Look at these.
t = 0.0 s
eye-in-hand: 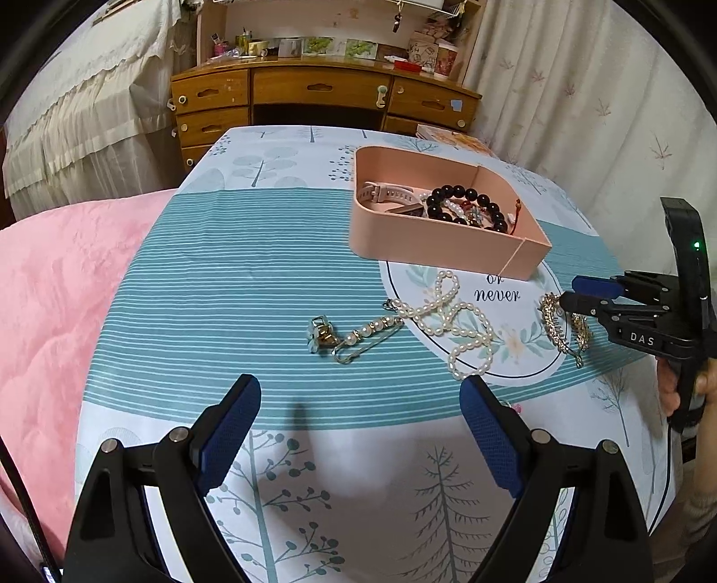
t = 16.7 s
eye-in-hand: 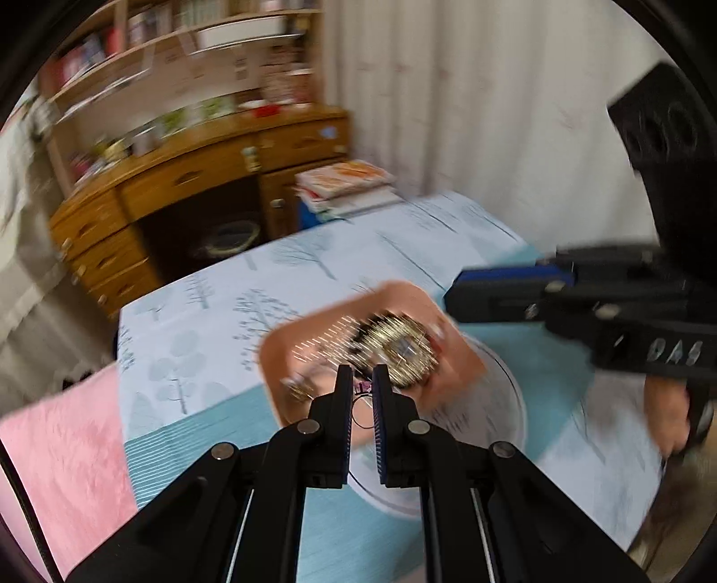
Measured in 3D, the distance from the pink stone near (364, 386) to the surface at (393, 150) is 32.4 inches.
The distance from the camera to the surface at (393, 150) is 31.9 inches.
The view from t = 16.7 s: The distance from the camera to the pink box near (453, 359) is 10.3 inches.
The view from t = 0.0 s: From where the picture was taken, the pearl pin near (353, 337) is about 6.7 inches away.
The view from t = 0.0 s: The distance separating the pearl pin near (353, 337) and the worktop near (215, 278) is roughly 4.5 inches.
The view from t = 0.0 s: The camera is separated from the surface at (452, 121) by 33.0 inches.
